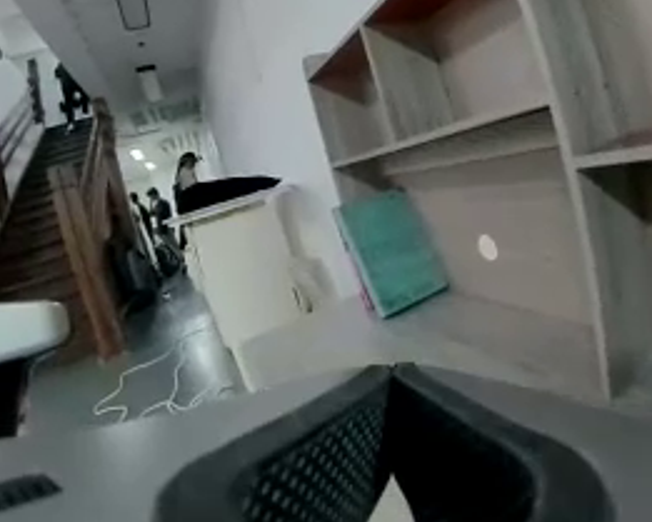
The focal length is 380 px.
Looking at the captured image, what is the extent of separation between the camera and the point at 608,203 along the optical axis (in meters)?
0.32

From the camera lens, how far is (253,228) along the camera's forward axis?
1272mm

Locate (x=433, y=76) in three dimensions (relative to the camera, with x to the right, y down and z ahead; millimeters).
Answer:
(179, -314, 573)

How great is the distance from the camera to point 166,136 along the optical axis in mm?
4182

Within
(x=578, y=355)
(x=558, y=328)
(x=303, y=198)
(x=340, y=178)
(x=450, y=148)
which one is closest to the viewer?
(x=578, y=355)

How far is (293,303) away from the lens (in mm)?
1414

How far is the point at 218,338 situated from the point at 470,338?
1911mm

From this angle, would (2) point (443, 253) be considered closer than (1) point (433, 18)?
No

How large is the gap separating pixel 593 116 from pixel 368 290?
56.4 centimetres

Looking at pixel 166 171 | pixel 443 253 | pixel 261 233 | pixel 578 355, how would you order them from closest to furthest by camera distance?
pixel 578 355 < pixel 443 253 < pixel 261 233 < pixel 166 171

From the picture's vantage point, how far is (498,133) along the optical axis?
50.2 cm

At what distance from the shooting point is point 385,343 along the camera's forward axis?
69.3cm

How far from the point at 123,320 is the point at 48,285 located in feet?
2.29

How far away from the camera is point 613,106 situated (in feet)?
1.02

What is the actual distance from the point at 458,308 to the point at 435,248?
0.15 metres

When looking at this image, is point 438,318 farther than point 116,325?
No

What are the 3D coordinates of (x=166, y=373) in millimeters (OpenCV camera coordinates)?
(-837, 599, 1979)

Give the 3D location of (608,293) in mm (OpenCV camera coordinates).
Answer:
(284, 45, 326)

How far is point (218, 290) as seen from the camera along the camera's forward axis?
127.7cm

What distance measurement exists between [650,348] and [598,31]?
396 millimetres

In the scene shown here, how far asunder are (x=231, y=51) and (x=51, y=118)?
182.75 inches

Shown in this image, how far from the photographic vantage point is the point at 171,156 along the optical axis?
4.24m
